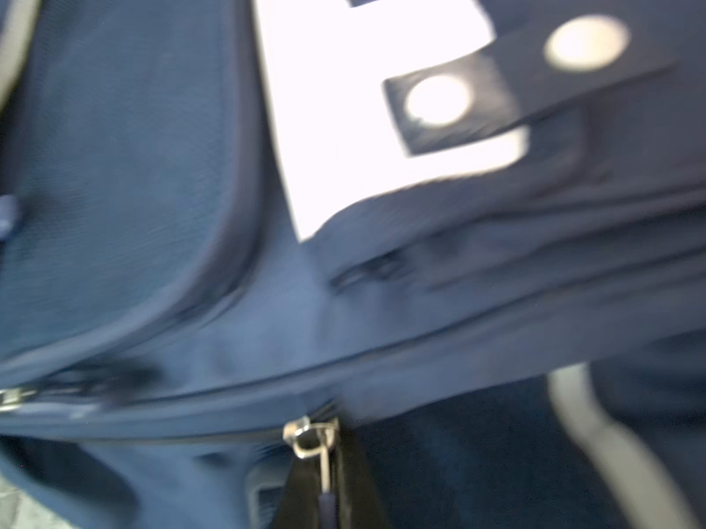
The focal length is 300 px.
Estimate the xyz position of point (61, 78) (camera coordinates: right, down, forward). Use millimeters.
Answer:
(-117, -70, 107)

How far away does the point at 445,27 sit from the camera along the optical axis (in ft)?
0.281

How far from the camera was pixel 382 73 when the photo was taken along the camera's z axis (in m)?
0.084

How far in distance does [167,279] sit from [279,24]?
81mm

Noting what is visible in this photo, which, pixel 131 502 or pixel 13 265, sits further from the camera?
pixel 131 502

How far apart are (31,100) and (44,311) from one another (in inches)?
3.51

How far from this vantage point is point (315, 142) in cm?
7.9

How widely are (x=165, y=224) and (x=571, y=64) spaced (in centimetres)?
11.3

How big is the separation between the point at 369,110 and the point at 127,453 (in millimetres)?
130

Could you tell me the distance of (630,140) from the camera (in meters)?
0.075

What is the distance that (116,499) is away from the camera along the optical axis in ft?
0.347

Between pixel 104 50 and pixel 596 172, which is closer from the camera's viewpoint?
pixel 596 172

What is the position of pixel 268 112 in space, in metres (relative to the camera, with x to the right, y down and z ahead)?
(-0.025, -0.041, 0.083)

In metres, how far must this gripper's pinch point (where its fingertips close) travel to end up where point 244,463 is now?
0.031

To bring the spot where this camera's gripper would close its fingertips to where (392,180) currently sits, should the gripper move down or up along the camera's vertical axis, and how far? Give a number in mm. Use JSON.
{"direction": "up", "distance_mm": 68}

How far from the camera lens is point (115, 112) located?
0.313 feet

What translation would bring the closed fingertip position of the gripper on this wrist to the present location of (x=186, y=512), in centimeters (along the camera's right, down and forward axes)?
(-5.2, 3.8, 1.1)

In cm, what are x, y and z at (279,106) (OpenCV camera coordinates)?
(-2.2, -4.3, 8.3)

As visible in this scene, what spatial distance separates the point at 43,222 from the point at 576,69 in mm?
162

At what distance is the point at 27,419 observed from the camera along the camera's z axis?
8.3 centimetres

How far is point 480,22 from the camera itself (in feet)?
0.279

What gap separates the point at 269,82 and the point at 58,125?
88 mm

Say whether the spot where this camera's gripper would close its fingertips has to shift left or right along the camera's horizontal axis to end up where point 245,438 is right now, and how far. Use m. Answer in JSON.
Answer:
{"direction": "left", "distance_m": 0.025}

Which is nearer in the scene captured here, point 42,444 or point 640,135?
point 640,135

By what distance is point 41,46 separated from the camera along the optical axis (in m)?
0.113
